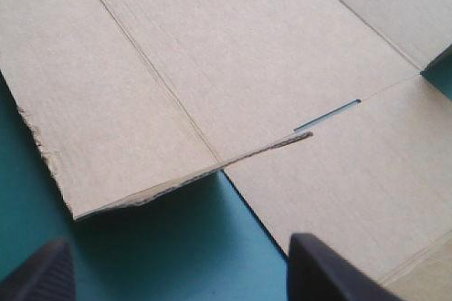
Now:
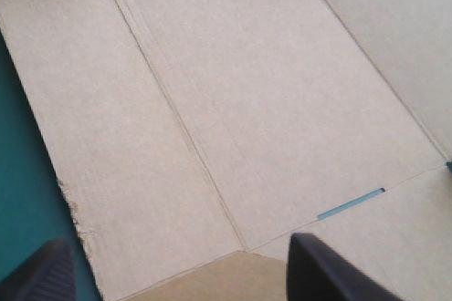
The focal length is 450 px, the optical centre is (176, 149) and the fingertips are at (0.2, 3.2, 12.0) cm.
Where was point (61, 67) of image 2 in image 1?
[19, 13]
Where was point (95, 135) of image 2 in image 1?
[56, 69]
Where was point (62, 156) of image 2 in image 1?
[22, 86]
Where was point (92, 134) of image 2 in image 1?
[53, 68]
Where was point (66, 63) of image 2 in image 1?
[23, 10]
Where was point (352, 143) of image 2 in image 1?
[322, 63]
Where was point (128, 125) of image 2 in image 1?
[91, 61]
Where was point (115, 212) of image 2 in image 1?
[80, 134]
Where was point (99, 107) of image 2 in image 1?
[59, 45]
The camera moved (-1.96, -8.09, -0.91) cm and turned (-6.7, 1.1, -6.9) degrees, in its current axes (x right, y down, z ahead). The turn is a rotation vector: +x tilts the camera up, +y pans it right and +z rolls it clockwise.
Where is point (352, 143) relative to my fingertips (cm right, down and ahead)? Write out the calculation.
Same point in image 1: (322, 63)
Lens distortion: small
Without the rotation = (322, 63) rotated by (6.7, -1.1, 6.9) degrees = (329, 26)
Shift in y = 26 − 143 = -117 px
Pixels from centre = 26 − 149 = -123 px
Depth = (focal length × move down − pixels from centre × move ahead) / shift = (450 × (-8.09) − (-123) × (-0.91)) / (-117) = (-3640.5 − 111.93) / (-117) = -3752.43 / (-117) = 32.1 cm
Right of the camera = (x − centre x) × depth / focal length = (352 − 176) × 32.1 / 450 = 12.6 cm
Down from the camera = (y − centre y) × depth / focal length = (143 − 149) × 32.1 / 450 = -0.4 cm
From the fingertips = (right, down, depth) − fingertips = (12.6, -0.4, 32.1) − (0.2, 3.2, 12.0) = (12.4, -3.6, 20.1) cm
Between the fingers? no
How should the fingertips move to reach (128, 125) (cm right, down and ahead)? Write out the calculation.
Same point in image 1: (91, 61)
Lens distortion: small
Without the rotation = (91, 61) rotated by (6.7, -1.1, 6.9) degrees = (94, -6)
Shift in y = -6 − 125 = -131 px
Pixels from centre = -6 − 149 = -155 px
Depth = (focal length × move down − pixels from centre × move ahead) / shift = (450 × (-8.09) − (-155) × (-0.91)) / (-131) = (-3640.5 − 141.05) / (-131) = -3781.55 / (-131) = 28.9 cm
Right of the camera = (x − centre x) × depth / focal length = (128 − 176) × 28.9 / 450 = -3.1 cm
Down from the camera = (y − centre y) × depth / focal length = (125 − 149) × 28.9 / 450 = -1.5 cm
From the fingertips = (right, down, depth) − fingertips = (-3.1, -1.5, 28.9) − (0.2, 3.2, 12.0) = (-3.3, -4.7, 16.9) cm
Between the fingers? no
